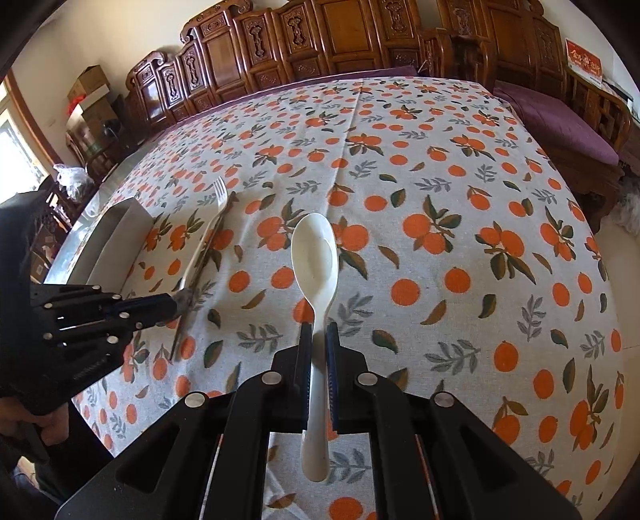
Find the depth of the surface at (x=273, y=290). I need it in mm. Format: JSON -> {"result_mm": 193}
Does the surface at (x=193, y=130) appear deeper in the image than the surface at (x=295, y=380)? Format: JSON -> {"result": true}
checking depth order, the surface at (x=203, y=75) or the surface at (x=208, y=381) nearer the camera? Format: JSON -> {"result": "surface at (x=208, y=381)"}
